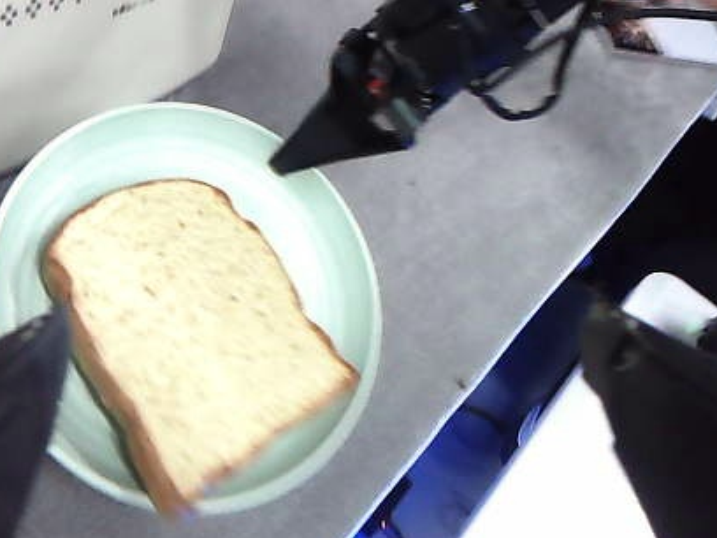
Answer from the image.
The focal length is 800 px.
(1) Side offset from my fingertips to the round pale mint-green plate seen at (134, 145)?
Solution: 5in left
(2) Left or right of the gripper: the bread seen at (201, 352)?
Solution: left
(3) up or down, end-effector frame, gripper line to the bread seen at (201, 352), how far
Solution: 6in down
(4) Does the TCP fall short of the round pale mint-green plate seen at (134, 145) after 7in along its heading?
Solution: yes
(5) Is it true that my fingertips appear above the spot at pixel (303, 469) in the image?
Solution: yes
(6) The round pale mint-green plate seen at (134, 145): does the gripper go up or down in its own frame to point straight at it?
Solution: down
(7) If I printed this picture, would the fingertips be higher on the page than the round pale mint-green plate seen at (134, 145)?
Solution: no
